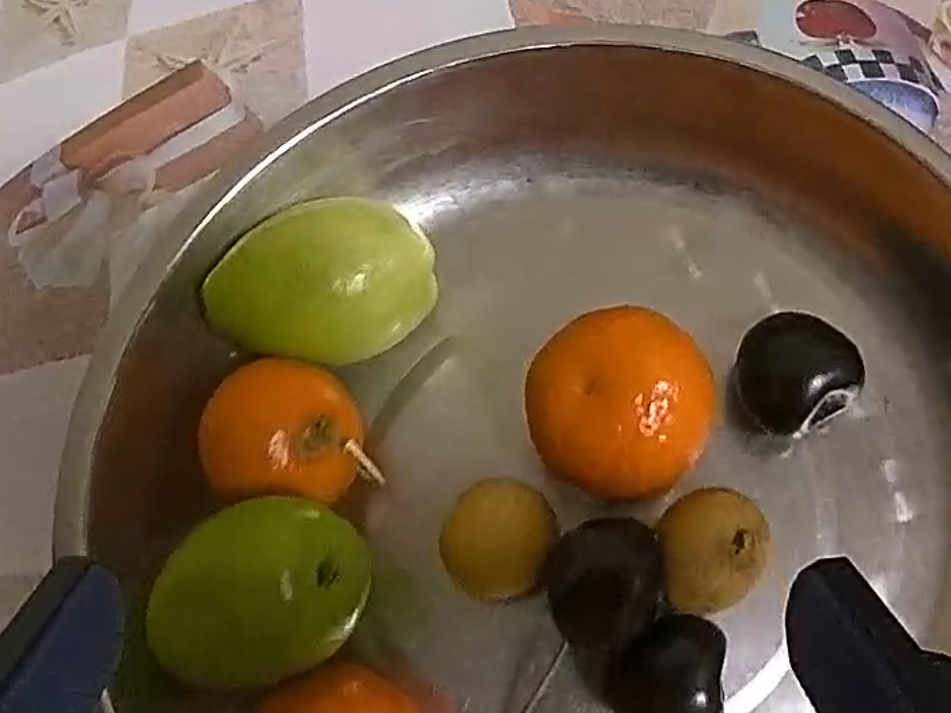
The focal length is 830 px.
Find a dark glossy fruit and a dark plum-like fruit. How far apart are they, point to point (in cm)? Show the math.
Dark glossy fruit: at (795, 370), depth ~ 16.8 cm
Dark plum-like fruit: at (606, 565), depth ~ 15.2 cm
Offset across the image ~ 5.7 cm
Depth offset = 16.8 - 15.2 = 1.6 cm
Distance = sqrt(offset across the image**2 + depth offset**2) = sqrt(5.7**2 + 1.6**2) = 5.9 cm
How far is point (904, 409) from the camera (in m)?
0.178
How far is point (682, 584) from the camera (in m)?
0.155
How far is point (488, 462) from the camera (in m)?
0.192
